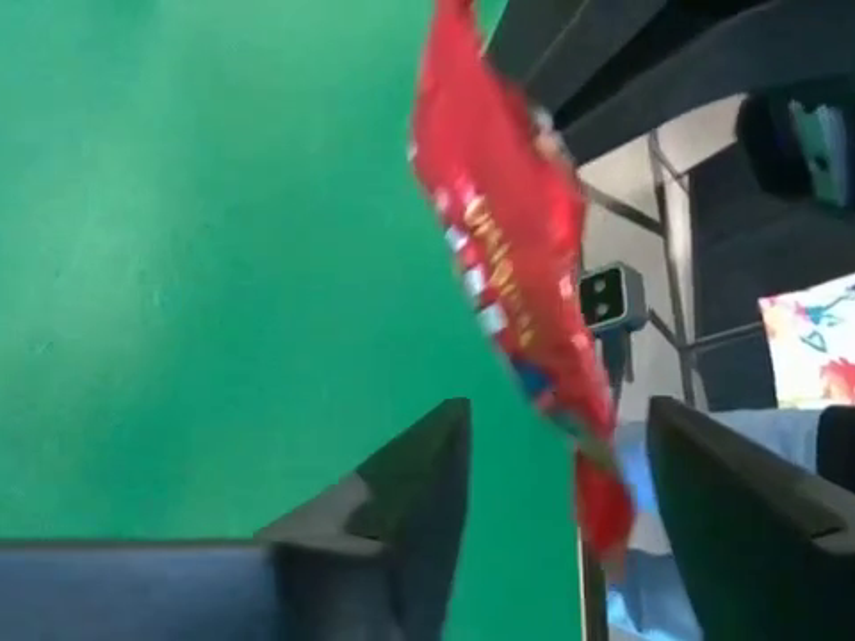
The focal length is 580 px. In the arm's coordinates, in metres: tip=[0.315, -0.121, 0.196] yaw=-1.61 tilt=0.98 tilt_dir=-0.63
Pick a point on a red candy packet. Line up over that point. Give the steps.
Red candy packet: at (535, 241)
Where the gripper would land: (238, 510)
Offset right in the picture: about -0.033 m (measured in the arm's xy plane; from this camera angle, the point appears right of the landing spot)
Offset up in the picture: about 0.015 m
Picture right, in the arm's axes = (cos(yaw), sin(yaw)) = (cos(-1.61), sin(-1.61)) = (-0.039, -0.999)
Picture up, in the arm's axes = (-sin(yaw), cos(yaw)) = (0.999, -0.039)
Move = offset right * picture right + offset up * picture up = -0.033 * (-0.039, -0.999) + 0.015 * (0.999, -0.039) = (0.016, 0.032) m
Target = tip + move = (0.315, -0.121) + (0.016, 0.032) = (0.331, -0.089) m
Length of the move = sqrt(0.016^2 + 0.032^2) = 0.036 m
Lined up to begin with (within 0.02 m)? 0.036 >= 0.02, so no
